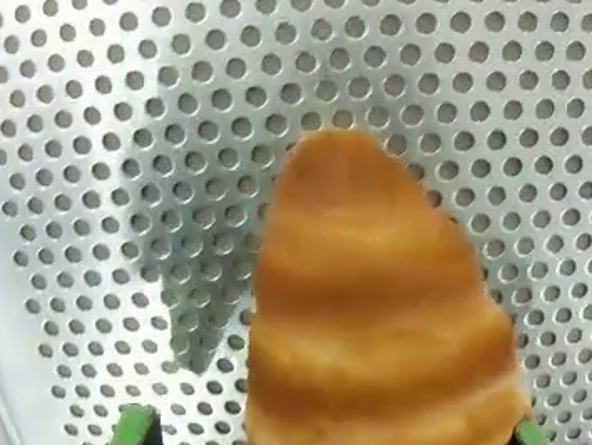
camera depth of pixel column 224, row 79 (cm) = 14
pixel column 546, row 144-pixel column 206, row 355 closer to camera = pixel column 546, row 144
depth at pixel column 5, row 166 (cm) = 15
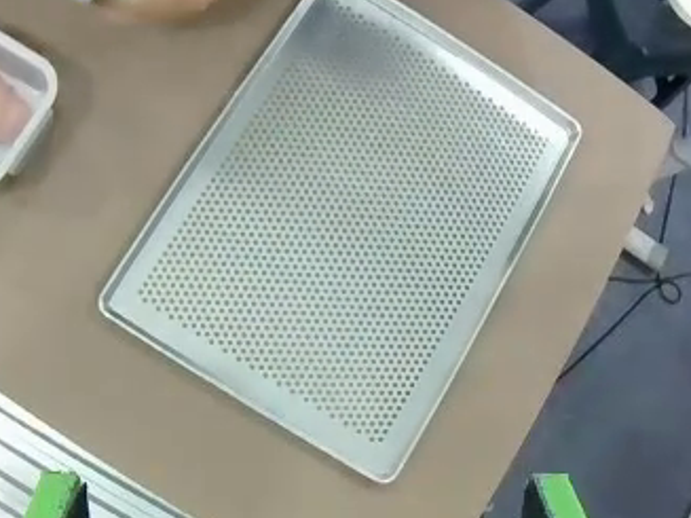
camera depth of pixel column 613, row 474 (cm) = 167
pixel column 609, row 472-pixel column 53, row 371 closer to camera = pixel column 53, row 371
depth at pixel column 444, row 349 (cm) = 70
